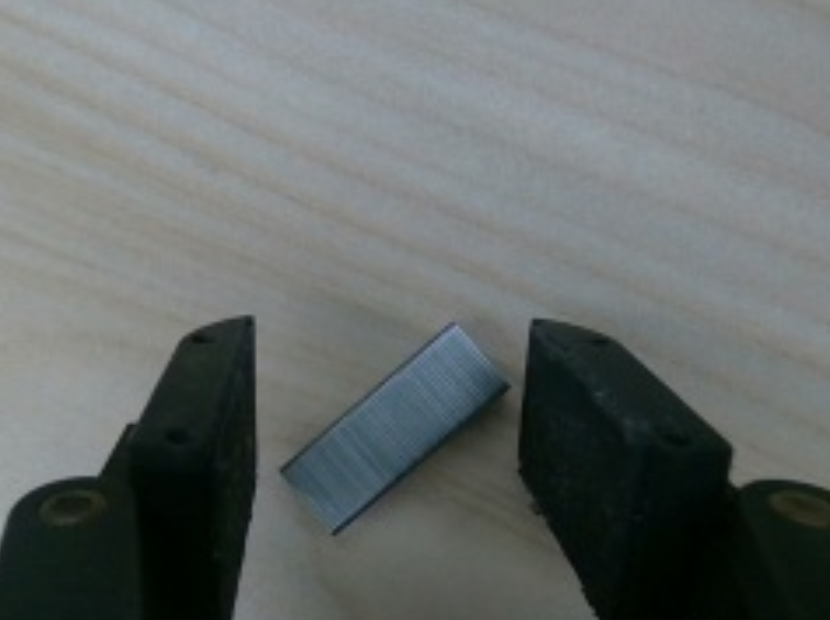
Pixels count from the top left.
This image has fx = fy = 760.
Edge to edge, how wide is the metal staple channel?
=> About 1.2 centimeters.
how long the metal staple channel is?
=> About 3.3 centimeters.
Find the distance between the metal staple channel and the camera.
=> About 11.1 centimeters.
